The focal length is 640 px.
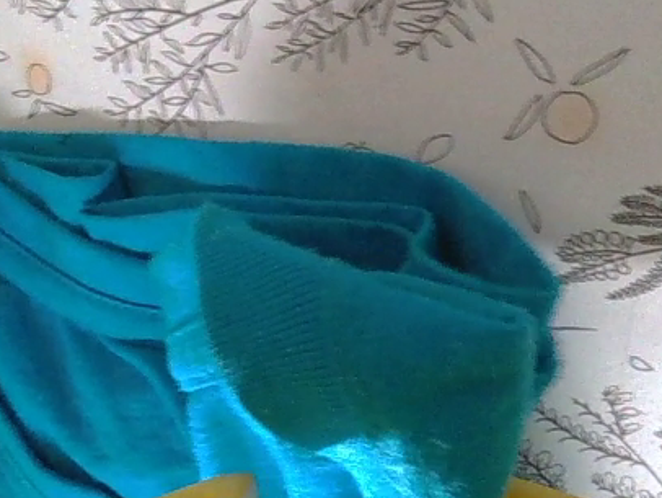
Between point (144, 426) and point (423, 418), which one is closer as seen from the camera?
point (423, 418)

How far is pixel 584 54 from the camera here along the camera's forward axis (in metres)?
0.107

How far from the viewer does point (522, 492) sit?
0.264 feet

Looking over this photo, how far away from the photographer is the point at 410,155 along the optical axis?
127 millimetres

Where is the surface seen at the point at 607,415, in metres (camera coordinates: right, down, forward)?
(0.055, 0.033, 0.125)

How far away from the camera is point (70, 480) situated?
17.7cm

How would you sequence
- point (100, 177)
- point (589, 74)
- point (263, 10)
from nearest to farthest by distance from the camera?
point (589, 74), point (263, 10), point (100, 177)

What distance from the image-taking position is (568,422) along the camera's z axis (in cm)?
13.0

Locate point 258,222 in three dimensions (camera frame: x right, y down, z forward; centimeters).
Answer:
(-1.5, -0.5, 13.2)

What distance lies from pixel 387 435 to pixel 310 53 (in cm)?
8.0

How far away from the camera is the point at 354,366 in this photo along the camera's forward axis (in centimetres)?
8.6

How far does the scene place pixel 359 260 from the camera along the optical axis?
125 millimetres

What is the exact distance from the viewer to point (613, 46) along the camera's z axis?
10.4 cm

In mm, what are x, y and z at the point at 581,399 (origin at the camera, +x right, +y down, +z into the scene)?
(51, 30, 126)

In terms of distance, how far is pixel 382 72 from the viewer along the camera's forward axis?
12.4 centimetres

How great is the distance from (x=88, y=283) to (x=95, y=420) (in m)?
0.038

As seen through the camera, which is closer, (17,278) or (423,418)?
(423,418)

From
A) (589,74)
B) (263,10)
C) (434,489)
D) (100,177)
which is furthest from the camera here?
(100,177)

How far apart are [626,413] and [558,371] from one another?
1.5 centimetres

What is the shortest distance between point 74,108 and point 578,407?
0.458 feet

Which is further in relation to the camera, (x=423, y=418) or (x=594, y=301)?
(x=594, y=301)

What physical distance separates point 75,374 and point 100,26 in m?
0.089

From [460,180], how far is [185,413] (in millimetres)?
85
